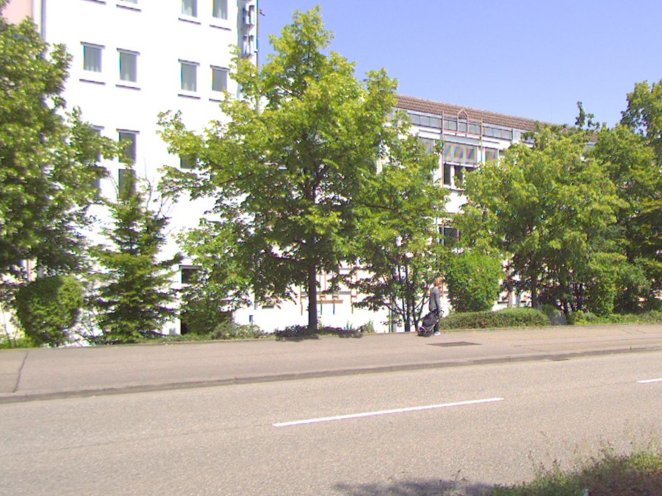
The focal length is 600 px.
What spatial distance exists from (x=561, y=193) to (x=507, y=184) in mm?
3136

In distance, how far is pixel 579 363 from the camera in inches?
442

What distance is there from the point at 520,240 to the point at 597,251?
4055 millimetres

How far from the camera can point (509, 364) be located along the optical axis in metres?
11.5

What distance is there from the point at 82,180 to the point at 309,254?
5.85 meters

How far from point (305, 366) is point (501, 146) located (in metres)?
18.0

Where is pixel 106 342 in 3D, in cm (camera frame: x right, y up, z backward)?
(-501, -206, -1415)

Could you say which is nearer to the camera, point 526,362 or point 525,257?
point 526,362

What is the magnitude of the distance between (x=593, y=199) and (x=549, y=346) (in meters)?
8.26

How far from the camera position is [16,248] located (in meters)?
13.7

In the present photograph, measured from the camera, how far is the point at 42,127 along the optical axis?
578 inches

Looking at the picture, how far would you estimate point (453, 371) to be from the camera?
10.5 metres

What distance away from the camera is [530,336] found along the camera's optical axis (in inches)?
622

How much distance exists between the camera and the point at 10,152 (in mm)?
12982

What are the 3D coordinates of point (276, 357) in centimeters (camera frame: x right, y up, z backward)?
(-106, -211, -1208)

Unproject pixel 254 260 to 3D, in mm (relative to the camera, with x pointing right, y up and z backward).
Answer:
(-1994, -332, -16317)

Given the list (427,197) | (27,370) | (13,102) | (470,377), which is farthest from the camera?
(427,197)

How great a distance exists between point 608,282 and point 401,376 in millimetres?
15102

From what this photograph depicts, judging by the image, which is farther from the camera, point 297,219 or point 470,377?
point 297,219

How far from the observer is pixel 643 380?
902cm

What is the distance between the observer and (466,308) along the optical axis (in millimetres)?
18649

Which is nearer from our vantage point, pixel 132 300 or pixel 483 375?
pixel 483 375

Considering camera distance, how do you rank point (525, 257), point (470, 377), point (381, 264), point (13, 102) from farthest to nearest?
point (525, 257) > point (381, 264) > point (13, 102) > point (470, 377)
